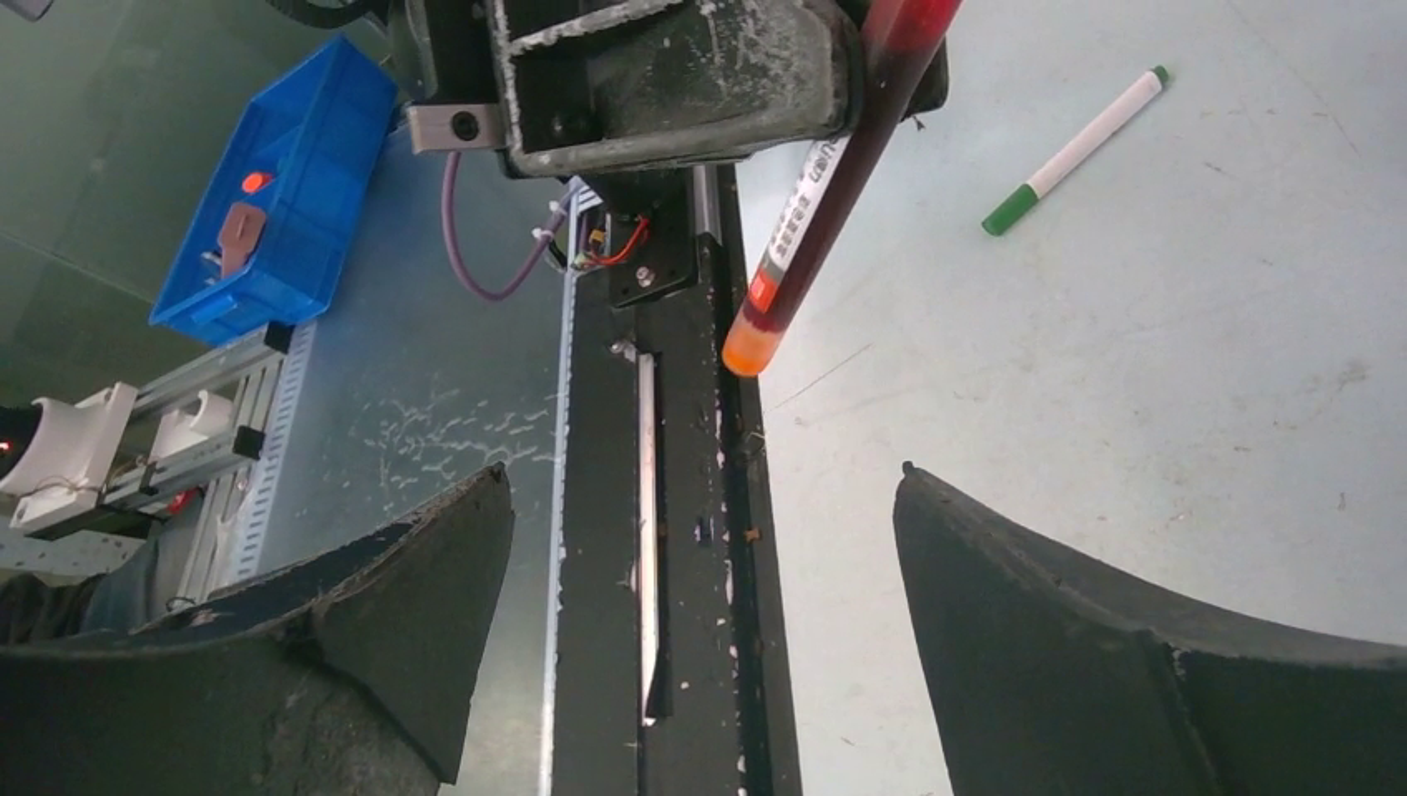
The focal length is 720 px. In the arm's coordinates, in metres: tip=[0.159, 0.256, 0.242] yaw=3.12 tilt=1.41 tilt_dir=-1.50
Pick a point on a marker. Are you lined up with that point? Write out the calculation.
Marker: pixel (1150, 83)
Where the gripper would land if lowered straight down: (946, 643)
Offset right in the picture ≈ 0.156 m
Offset up in the picture ≈ 0.274 m
Picture right, in the arm's axes = (cos(yaw), sin(yaw)) = (cos(3.12), sin(3.12)) = (-1.000, 0.022)
Picture up, in the arm's axes = (-sin(yaw), cos(yaw)) = (-0.022, -1.000)
Move = offset right * picture right + offset up * picture up = 0.156 * (-1.000, 0.022) + 0.274 * (-0.022, -1.000) = (-0.162, -0.271) m
Target = tip + move = (0.159, 0.256) + (-0.162, -0.271) = (-0.003, -0.015) m
Distance to move = sqrt((-0.162)^2 + (-0.271)^2) = 0.316 m
Lined up (within 0.02 m)? 0.316 >= 0.02, so no
